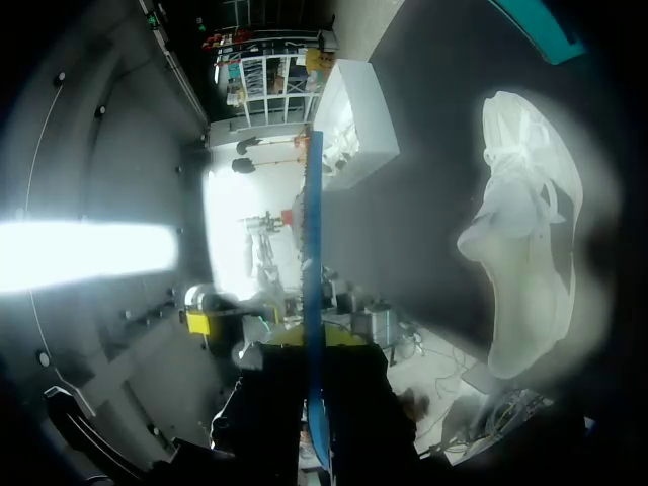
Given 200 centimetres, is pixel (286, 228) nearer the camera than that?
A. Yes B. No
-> B
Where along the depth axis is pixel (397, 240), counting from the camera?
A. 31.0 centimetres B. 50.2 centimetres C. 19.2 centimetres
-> B
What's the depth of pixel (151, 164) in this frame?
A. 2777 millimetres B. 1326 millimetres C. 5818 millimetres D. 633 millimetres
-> A
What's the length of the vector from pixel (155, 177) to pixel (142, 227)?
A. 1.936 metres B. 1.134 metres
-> B
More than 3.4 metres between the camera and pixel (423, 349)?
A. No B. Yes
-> A
